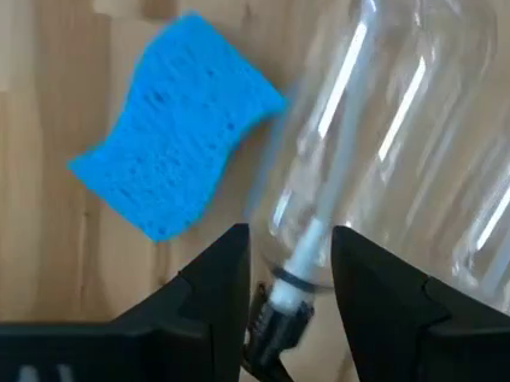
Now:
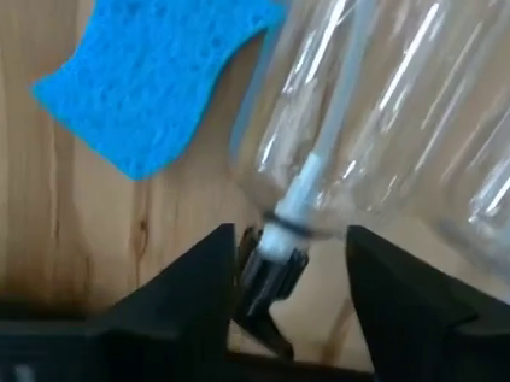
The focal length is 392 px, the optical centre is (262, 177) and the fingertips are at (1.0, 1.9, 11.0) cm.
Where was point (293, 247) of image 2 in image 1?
[300, 300]
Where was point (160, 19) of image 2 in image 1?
[184, 108]
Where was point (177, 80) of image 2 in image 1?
[197, 156]
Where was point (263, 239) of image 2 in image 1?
[273, 292]
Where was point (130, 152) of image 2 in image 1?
[153, 218]
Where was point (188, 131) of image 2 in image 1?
[204, 200]
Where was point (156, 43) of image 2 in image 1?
[179, 127]
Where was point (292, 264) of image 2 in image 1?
[300, 316]
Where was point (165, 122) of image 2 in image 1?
[185, 191]
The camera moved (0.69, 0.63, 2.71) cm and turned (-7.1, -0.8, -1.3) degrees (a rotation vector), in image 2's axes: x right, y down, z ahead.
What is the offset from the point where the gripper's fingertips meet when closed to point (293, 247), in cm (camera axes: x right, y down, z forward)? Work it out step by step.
In image 1: (300, 300)
Lens distortion: small
Corrected for the turn = (300, 300) rotated by (7.1, 0.8, 1.3) degrees = (302, 249)
Disparity in x = 302 - 293 = 9 px, too small to triangulate
Depth ≈ 15.6 cm
Right of the camera = (x - centre x) · depth / focal length = (293 - 262) · 15.6 / 392 = 1.2 cm
Down from the camera = (y - centre y) · depth / focal length = (247 - 177) · 15.6 / 392 = 2.8 cm
From the fingertips = (right, down, depth) - fingertips = (1.2, 2.8, 15.6) - (1.0, 1.9, 11.0) = (0.2, 0.9, 4.6) cm
Would closing now pinch that exact spot? no
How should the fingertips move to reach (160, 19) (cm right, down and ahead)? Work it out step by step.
In image 1: (184, 108)
Lens distortion: small
Corrected for the turn = (184, 108) rotated by (7.1, 0.8, 1.3) degrees = (190, 55)
Disparity in y = 55 - 19 = 36 px
Pixels from centre = 55 - 177 = -122 px
Depth = (focal length · move down - pixels from centre · move ahead) / disparity = (392 · 0.63 - (-122) · 2.71) / 36 = (246.96 - (-330.62)) / 36 = 577.58 / 36 = 16.0 cm
Right of the camera = (x - centre x) · depth / focal length = (160 - 262) · 16.0 / 392 = -4.2 cm
Down from the camera = (y - centre y) · depth / focal length = (19 - 177) · 16.0 / 392 = -6.4 cm
From the fingertips = (right, down, depth) - fingertips = (-4.2, -6.4, 16.0) - (1.0, 1.9, 11.0) = (-5.2, -8.3, 5.0) cm
Would closing now pinch that exact spot? no
